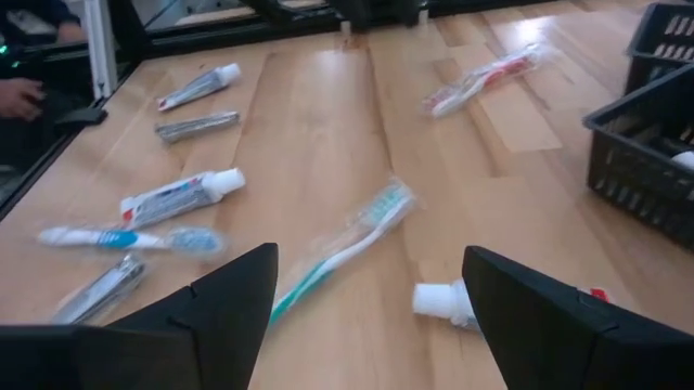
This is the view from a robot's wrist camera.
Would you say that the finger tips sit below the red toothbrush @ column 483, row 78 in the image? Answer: yes
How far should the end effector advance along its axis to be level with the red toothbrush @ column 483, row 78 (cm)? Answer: about 26.1 cm
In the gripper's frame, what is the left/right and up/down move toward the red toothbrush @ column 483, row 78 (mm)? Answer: right 123 mm; up 44 mm
